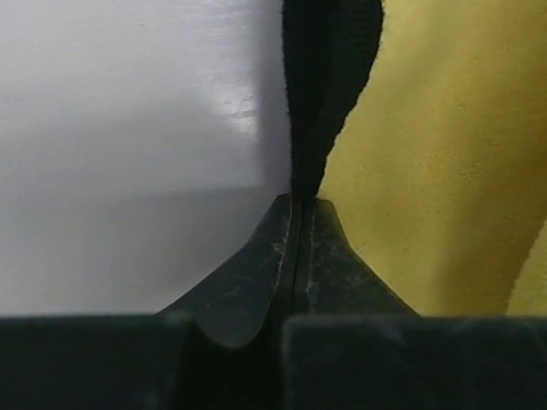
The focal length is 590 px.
Determine whether the gripper is lined up with the yellow towel at pixel column 526, row 98 to a tolerance of 20 mm. Yes or no?
no
Advance the TCP 51 mm along its approach direction: would it remain short of the yellow towel at pixel column 526, row 98? Yes or no?
no
